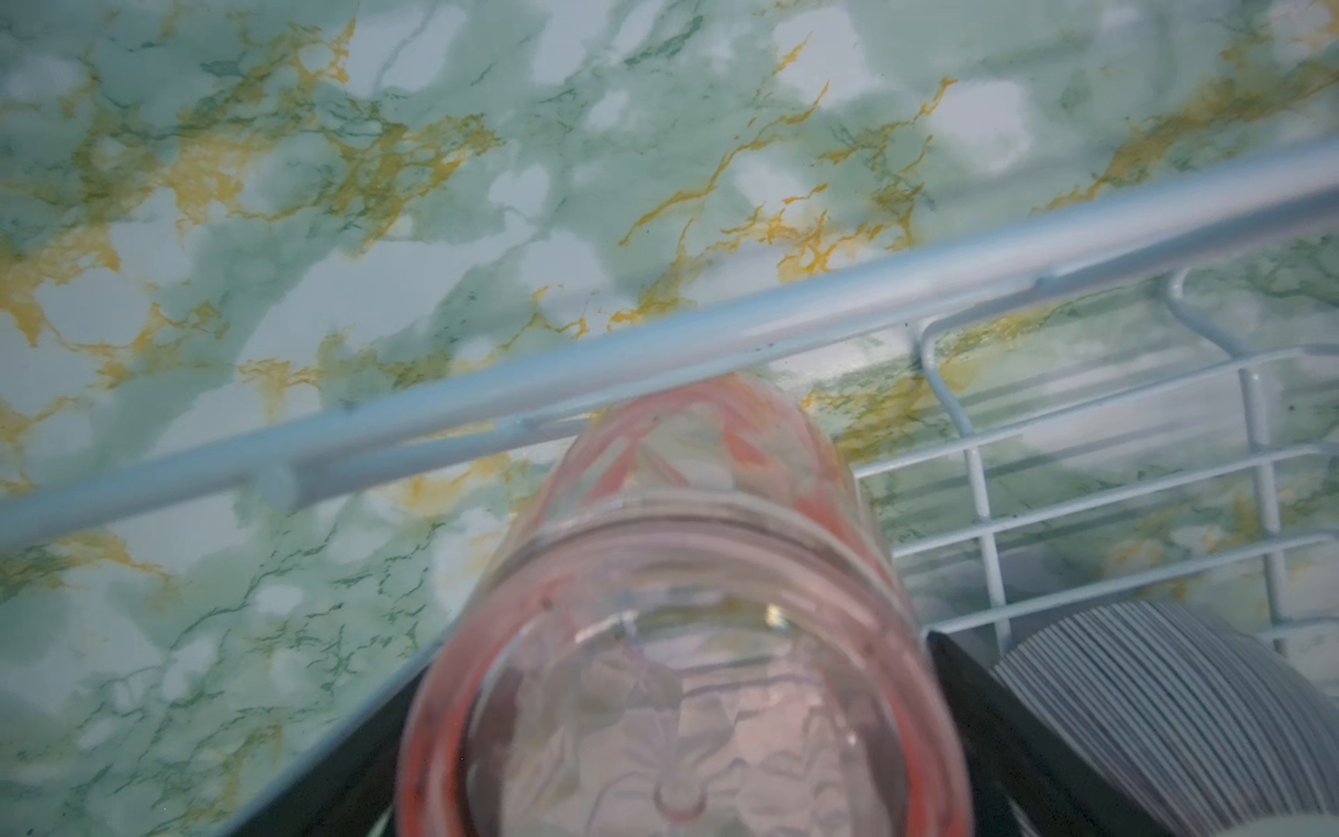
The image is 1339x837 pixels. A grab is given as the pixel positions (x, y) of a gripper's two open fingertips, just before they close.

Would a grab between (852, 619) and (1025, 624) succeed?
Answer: No

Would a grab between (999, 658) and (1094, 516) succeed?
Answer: Yes

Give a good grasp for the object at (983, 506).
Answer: [[914, 462], [1022, 483]]

